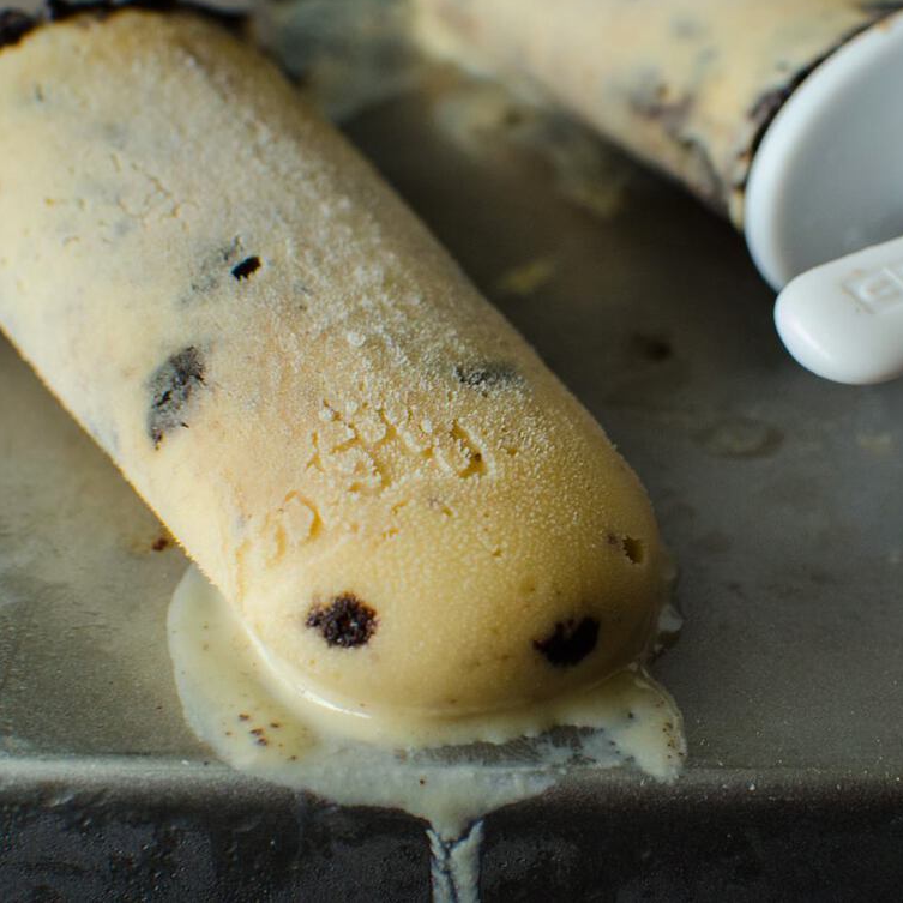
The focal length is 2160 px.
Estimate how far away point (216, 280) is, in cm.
23.2
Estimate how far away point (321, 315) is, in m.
0.228
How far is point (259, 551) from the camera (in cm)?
21.2
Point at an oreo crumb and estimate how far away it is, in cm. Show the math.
Location: (173, 392)
Endpoints: (155, 445), (192, 348)
Apparent span = √((192 − 155)² + (445 − 348)²) = 104 px
True span ≈ 1.1 cm
Depth = focal length × true span / apparent span = 2160 × 1.1 / 104 = 22.8 cm
